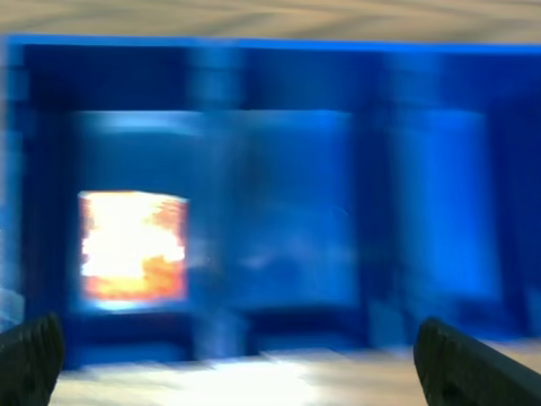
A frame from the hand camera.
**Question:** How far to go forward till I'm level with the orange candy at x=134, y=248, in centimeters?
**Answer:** 11.4

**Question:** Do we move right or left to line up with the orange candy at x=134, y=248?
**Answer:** left

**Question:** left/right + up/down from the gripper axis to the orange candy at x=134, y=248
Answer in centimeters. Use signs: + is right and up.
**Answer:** -6.7, -5.0

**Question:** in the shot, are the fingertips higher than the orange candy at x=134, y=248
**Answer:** no

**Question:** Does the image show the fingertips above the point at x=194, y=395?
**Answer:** yes

